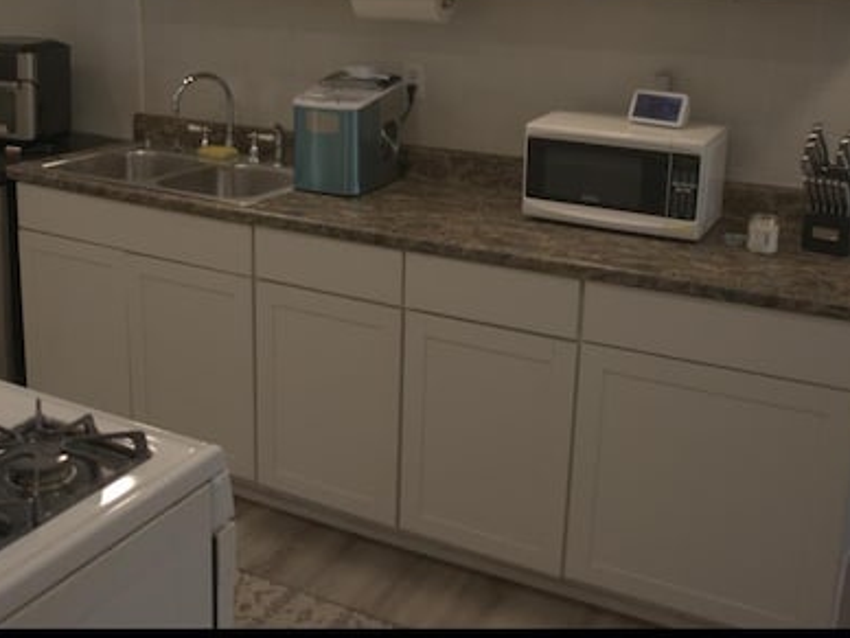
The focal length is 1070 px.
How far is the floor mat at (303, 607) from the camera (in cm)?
266.0
